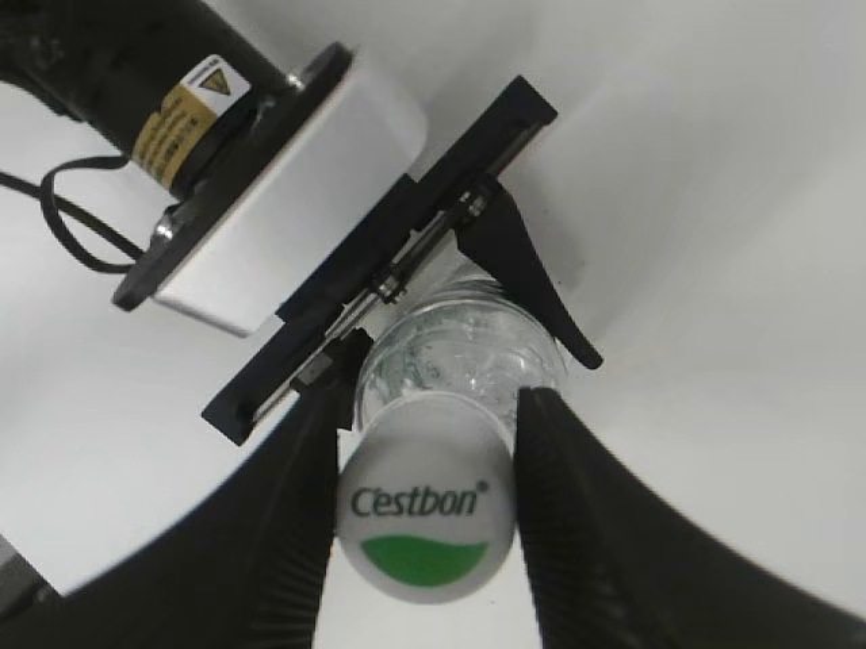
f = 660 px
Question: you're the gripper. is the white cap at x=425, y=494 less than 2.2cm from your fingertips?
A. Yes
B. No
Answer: A

